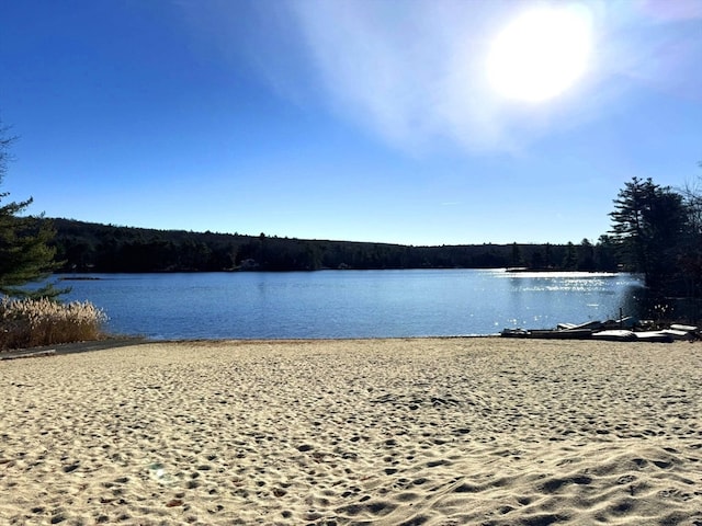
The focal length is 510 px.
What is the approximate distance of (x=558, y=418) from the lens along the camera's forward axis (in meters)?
7.19

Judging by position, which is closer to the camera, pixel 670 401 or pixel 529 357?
pixel 670 401

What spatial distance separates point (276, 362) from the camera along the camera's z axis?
46.2 ft

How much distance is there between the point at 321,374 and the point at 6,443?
21.5 feet

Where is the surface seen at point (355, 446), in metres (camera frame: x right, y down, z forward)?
(0.06, 2.25, 6.21)

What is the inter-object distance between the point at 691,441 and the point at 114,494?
580cm

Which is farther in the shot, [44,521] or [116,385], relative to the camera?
[116,385]

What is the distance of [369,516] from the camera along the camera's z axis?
4.15 metres

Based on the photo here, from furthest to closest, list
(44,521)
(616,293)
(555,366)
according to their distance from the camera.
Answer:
(616,293) → (555,366) → (44,521)

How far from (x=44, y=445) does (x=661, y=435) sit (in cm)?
746

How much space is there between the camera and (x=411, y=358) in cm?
1411

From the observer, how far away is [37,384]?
34.6 feet

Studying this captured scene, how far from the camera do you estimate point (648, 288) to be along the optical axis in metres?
51.8

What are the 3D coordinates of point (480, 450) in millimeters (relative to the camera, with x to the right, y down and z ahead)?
(1474, 2133, 5754)

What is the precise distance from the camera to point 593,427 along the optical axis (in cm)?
654

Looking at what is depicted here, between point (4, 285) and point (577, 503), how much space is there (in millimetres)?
23361

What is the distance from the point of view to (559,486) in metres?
4.04

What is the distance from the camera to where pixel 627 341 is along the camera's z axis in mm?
17953

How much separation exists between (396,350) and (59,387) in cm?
958

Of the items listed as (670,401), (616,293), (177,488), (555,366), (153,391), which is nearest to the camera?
(177,488)

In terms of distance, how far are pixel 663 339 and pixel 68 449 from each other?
718 inches

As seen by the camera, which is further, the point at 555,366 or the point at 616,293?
the point at 616,293

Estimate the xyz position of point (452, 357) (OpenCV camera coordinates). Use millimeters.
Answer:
(2838, 2654, 14195)
